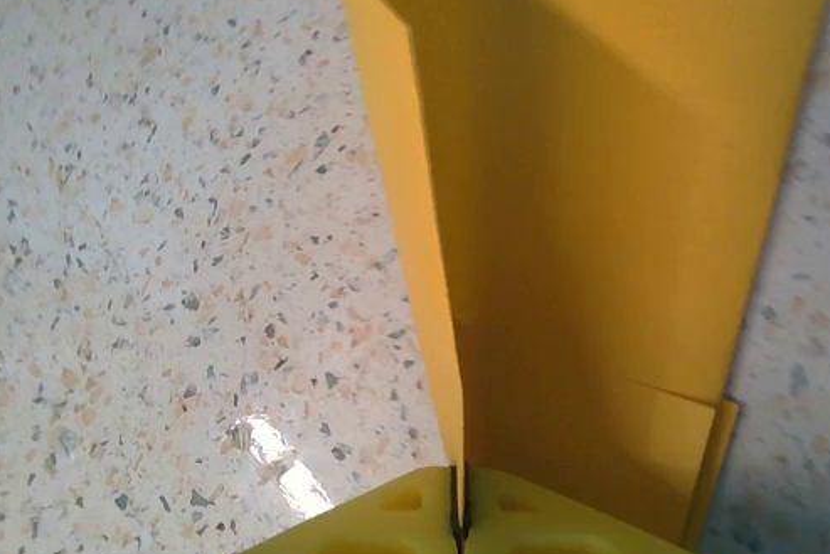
### lateral/vertical alignment correction for the paper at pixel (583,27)
right by 0.8in / up by 2.3in

